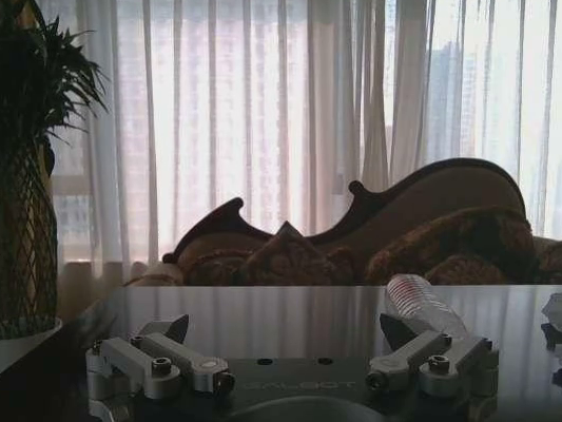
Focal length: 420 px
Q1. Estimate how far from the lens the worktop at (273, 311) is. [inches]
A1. around 22.3 in

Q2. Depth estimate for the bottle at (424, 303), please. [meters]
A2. around 0.446 m

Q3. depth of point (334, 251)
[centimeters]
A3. around 180.3 cm

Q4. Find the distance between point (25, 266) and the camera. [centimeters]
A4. around 178.9 cm

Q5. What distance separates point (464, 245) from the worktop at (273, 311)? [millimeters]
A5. around 1360 mm

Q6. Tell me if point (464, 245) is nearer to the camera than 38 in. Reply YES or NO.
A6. NO

